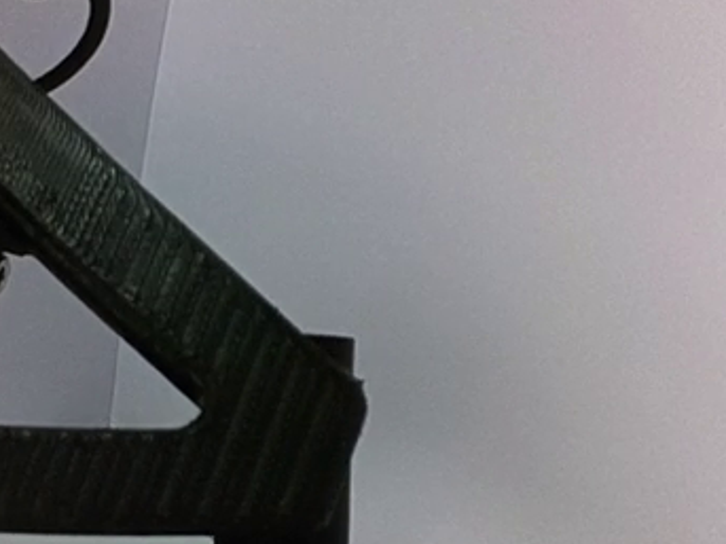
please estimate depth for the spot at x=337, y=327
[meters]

0.637 m

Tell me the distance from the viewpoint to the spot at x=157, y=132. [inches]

29.3 in

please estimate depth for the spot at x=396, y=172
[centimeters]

58.9 cm

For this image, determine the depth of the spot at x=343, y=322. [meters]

0.633 m

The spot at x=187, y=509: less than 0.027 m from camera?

no

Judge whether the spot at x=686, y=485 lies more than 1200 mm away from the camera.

no

